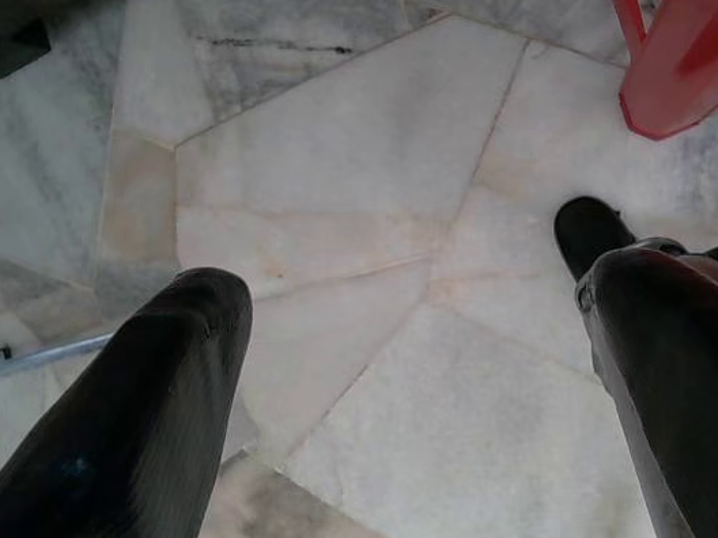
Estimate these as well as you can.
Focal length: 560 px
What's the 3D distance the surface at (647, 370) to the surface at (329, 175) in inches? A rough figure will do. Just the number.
24

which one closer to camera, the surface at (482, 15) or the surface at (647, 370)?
surface at (647, 370)

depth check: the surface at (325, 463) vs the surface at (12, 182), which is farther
surface at (12, 182)

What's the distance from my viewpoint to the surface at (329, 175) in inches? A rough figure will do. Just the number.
27

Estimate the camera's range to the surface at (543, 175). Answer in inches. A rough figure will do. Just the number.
23

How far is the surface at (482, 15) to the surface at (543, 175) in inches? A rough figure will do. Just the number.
8

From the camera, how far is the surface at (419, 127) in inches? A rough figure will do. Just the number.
25

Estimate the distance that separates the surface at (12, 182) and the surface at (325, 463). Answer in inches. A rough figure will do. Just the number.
26

